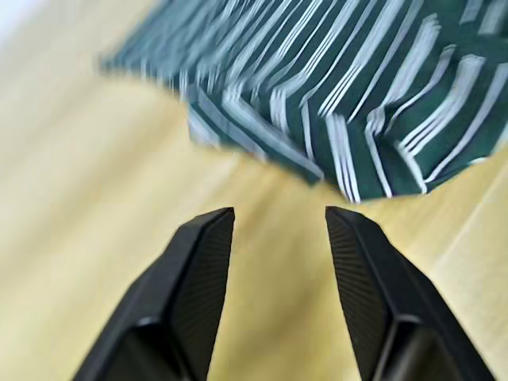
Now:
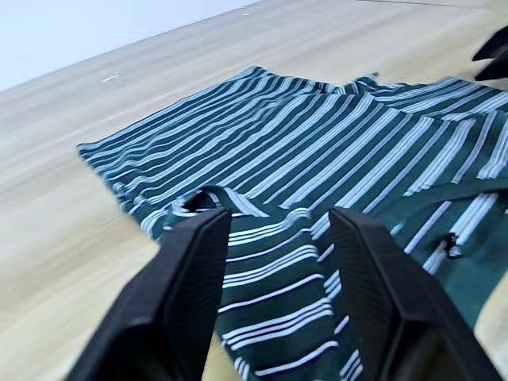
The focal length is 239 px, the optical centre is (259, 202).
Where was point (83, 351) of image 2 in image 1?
on the gripper
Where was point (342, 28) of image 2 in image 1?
out of view
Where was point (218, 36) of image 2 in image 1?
out of view
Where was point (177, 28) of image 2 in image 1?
out of view
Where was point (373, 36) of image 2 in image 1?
out of view
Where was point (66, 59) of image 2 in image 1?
[15, 23]
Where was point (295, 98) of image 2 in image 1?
out of view
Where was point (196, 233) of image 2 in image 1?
on the gripper
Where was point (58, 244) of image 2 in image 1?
[137, 149]
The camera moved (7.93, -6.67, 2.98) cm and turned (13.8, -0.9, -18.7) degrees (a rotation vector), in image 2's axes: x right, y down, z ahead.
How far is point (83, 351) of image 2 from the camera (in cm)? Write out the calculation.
In image 1: it moves with the camera, so can't triangulate
Estimated depth: about 4.3 cm
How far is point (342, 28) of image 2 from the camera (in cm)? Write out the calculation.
In image 1: out of view, so can't triangulate
Estimated depth: about 49.6 cm
